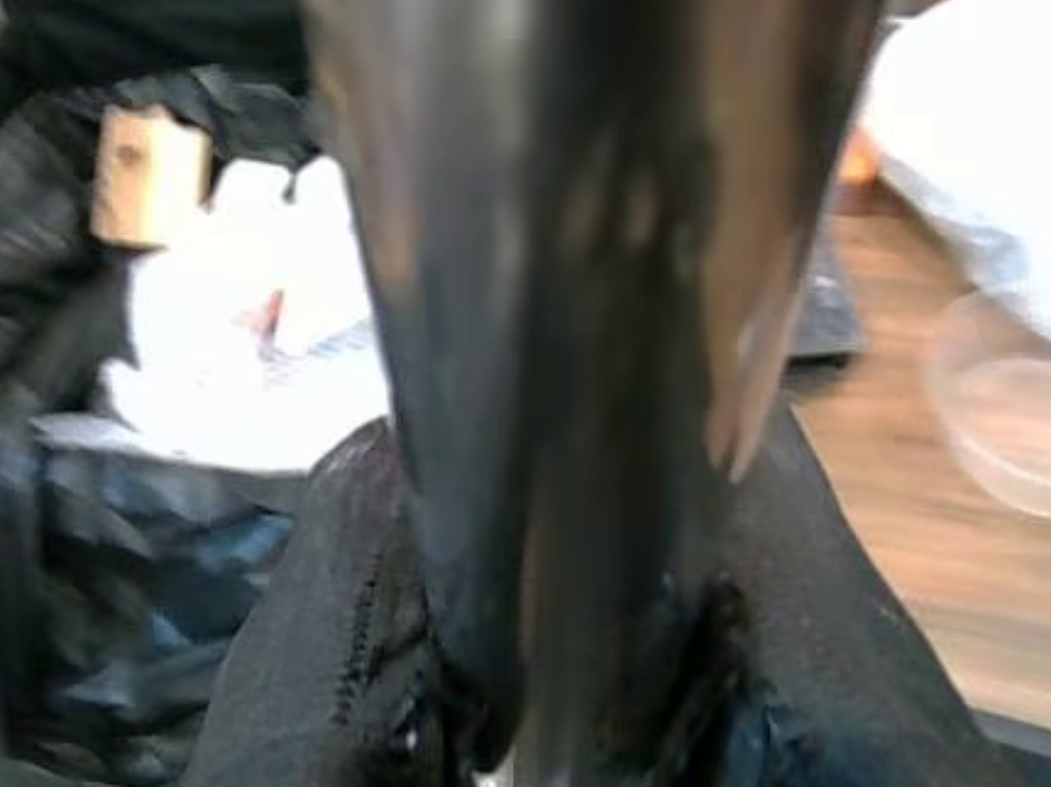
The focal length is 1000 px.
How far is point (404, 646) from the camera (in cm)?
6.2
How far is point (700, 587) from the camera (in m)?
0.064
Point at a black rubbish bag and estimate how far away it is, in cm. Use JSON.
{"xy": [113, 568], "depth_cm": 56.5}
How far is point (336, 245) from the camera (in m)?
0.619
